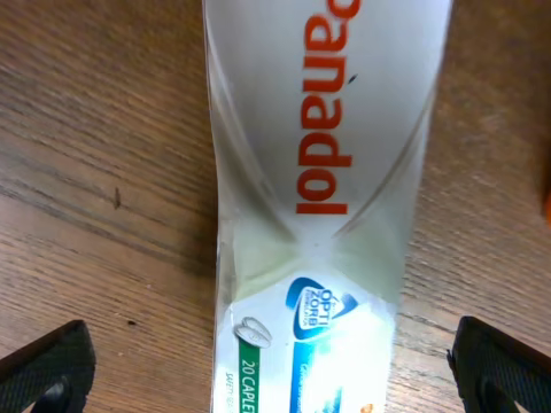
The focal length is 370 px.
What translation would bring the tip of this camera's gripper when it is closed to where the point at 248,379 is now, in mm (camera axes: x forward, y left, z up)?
(3, 6, -12)

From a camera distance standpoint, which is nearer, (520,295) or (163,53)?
(163,53)

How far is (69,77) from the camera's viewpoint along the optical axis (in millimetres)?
100

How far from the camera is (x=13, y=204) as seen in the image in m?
0.110

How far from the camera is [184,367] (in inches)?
5.25

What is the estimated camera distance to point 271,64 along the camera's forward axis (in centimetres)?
7.4

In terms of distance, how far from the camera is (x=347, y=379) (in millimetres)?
98

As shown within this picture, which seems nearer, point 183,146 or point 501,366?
point 501,366

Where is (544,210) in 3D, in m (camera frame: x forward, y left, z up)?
(0.123, -0.090, -0.001)

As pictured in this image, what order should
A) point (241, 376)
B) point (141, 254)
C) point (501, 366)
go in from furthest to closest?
point (141, 254) > point (241, 376) > point (501, 366)

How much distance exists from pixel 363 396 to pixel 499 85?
0.320 ft

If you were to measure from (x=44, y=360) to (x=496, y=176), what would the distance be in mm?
132

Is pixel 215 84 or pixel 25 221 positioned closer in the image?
pixel 215 84

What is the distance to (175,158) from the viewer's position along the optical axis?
10.9cm

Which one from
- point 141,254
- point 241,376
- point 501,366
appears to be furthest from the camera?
point 141,254

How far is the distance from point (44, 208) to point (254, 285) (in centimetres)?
7.1

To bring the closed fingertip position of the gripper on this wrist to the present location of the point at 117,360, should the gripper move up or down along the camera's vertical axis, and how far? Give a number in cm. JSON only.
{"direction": "down", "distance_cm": 2.1}

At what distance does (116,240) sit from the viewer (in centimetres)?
11.6

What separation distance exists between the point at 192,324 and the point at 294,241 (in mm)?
63

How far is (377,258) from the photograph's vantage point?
8.7cm

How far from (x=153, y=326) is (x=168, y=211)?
42 mm

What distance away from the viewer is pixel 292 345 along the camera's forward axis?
9.4 cm

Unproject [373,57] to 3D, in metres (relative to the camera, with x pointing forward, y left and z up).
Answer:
(0.074, -0.020, 0.030)

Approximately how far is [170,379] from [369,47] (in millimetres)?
126

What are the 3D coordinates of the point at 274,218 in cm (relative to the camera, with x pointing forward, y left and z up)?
(8.2, 0.0, -0.3)

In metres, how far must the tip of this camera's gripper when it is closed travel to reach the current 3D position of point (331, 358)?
0.016

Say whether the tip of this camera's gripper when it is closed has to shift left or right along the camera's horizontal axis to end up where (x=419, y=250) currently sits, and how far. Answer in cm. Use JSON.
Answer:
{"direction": "right", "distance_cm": 4.9}
